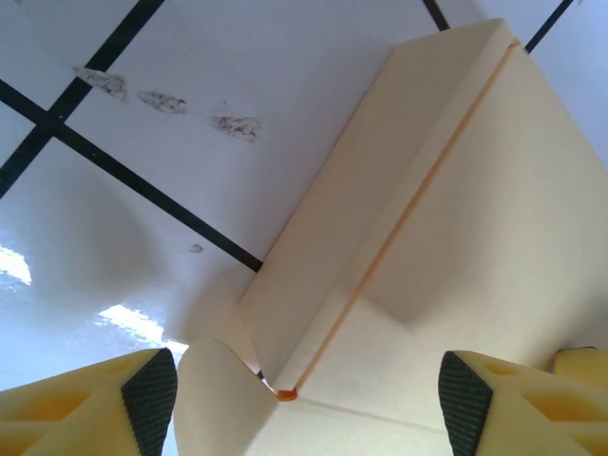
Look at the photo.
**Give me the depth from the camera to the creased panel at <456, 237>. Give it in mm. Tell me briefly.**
Roughly 98 mm.

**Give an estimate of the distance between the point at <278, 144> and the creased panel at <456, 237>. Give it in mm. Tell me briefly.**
Just about 57 mm.

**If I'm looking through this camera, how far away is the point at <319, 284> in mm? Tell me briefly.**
Maybe 95 mm.

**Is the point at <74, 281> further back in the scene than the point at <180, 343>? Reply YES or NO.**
NO

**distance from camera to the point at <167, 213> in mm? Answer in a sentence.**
I'd say 106 mm.

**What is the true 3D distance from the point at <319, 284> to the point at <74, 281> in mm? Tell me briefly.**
~67 mm

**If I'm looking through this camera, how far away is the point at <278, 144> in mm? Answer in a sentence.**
That's 113 mm.

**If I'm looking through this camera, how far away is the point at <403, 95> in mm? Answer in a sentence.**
That's 103 mm.

